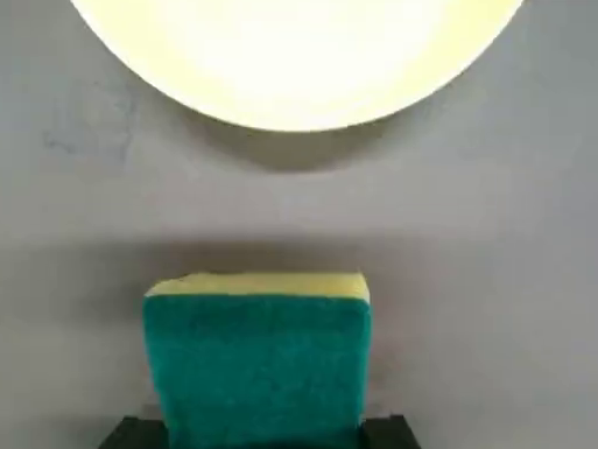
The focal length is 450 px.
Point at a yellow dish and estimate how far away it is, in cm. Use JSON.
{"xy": [269, 64], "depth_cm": 14.1}
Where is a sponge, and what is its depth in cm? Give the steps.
Location: (259, 355)
Edge pixels: (164, 416), (359, 416)
Apparent size = 359 - 164 = 195 px
Physical size: about 5.5 cm
Distance from the camera = focal length * physical size / apparent size = 450 * 5.5 / 195 = 12.7 cm
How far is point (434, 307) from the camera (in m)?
0.163
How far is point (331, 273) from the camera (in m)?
0.160
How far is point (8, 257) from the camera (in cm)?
15.9
